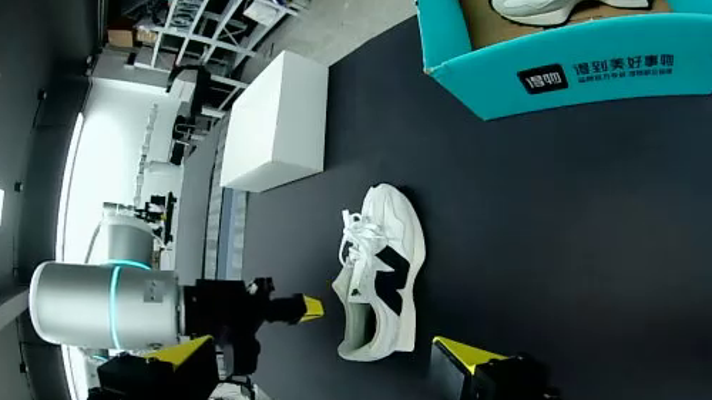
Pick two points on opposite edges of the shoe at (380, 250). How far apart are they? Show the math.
Real size ≈ 27.9 cm
Opposite edges: (367, 360), (389, 185)
Size in pixels = sqrt((389 - 367)^2 + (360 - 185)^2) = 176 px
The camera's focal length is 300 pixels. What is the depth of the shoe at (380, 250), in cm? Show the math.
Depth = focal length * real size / size in pixels = 300 * 27.9 / 176 = 47.6 cm
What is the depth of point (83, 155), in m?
3.471
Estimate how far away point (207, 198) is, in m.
1.632
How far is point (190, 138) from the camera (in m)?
3.404
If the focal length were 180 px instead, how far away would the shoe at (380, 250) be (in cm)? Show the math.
Depth = focal length * real size / size in pixels = 180 * 27.9 / 176 = 28.5 cm
